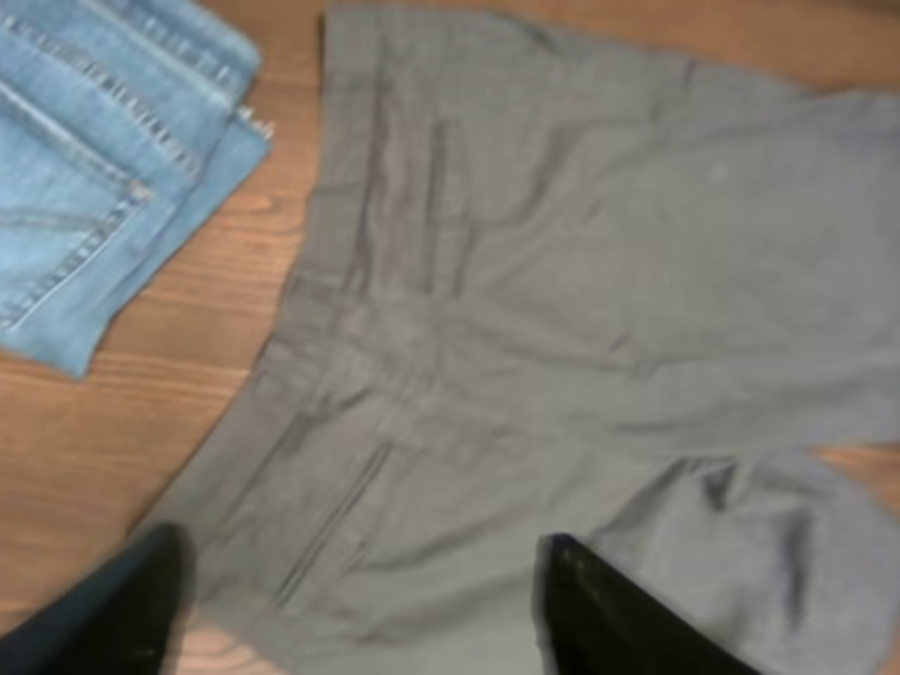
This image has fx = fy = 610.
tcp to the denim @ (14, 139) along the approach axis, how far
31.7 centimeters
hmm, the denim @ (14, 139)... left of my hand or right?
left
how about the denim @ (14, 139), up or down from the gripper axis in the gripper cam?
up
